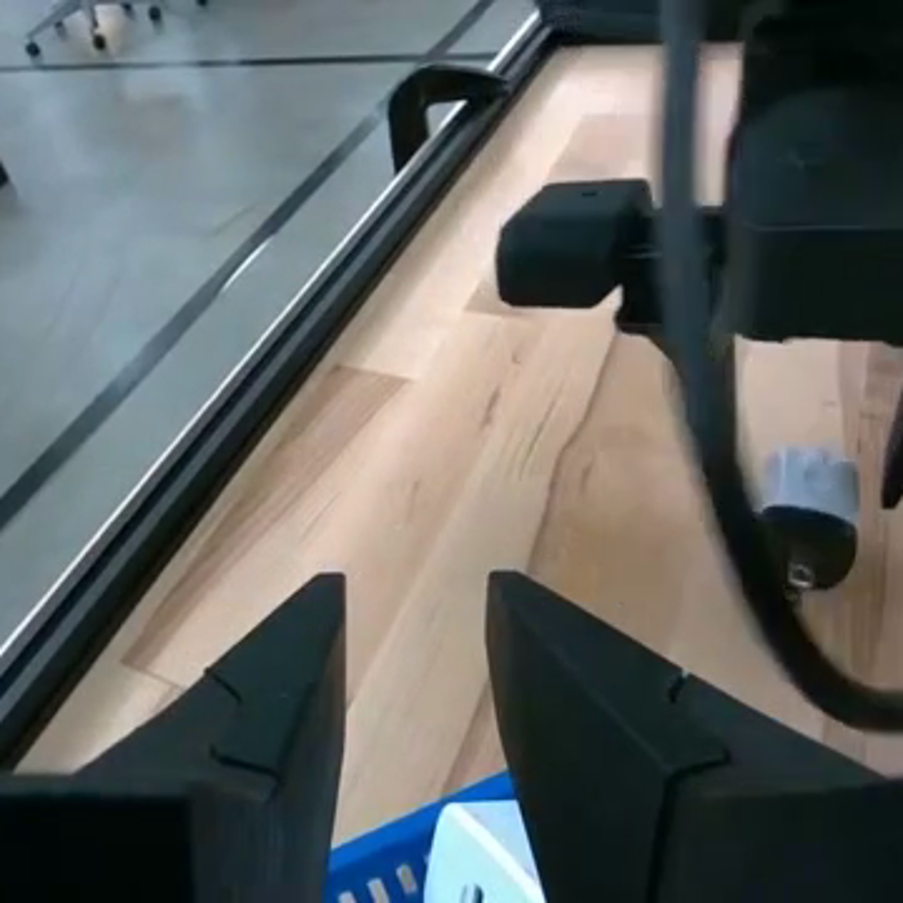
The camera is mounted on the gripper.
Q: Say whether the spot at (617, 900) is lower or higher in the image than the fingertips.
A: Lower.
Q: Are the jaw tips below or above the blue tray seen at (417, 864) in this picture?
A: Above.
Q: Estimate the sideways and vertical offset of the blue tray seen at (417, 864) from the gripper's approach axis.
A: 4 mm right and 83 mm down.
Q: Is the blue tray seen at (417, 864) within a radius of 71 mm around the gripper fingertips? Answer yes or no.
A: No.
